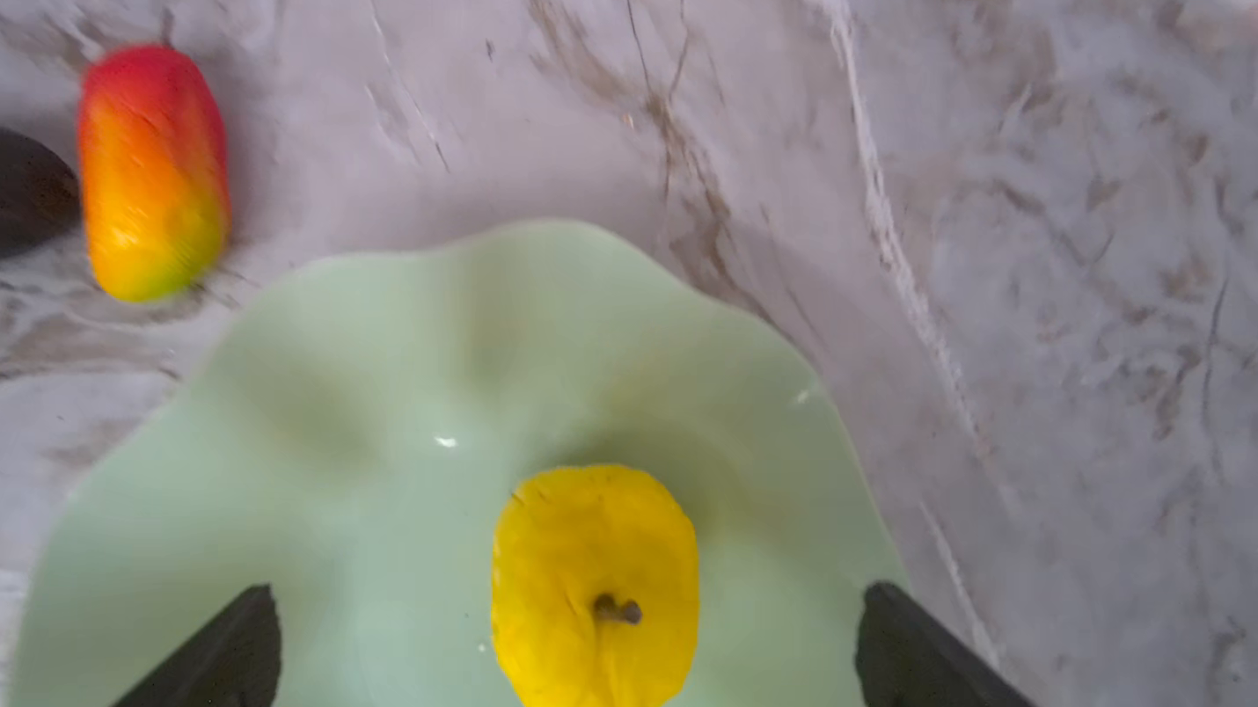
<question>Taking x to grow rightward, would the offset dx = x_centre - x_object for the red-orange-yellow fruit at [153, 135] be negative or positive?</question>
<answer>positive</answer>
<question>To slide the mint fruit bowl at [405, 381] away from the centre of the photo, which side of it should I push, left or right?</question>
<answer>right</answer>
